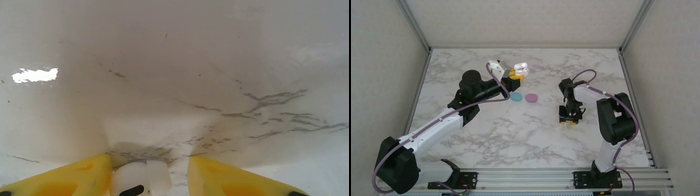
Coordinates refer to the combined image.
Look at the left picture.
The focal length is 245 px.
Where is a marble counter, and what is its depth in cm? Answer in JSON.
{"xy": [149, 14], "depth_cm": 6.1}
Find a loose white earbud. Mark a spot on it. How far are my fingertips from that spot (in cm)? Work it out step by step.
Where the fingertips would meet: at (152, 163), depth ≈ 9.4 cm
Loose white earbud: at (137, 186), depth ≈ 8.3 cm
Ahead = object depth - fingertip depth = 8.3 - 9.4 = -1.1 cm
Right of the fingertips ≈ -0.5 cm
Down from the fingertips ≈ 0.4 cm
Distance = √(ahead² + right² + down²) = √((-1.1)² + (-0.5)² + 0.4²) = 1.3 cm
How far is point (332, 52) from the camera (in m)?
0.065
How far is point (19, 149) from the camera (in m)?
0.090
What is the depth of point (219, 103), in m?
0.076
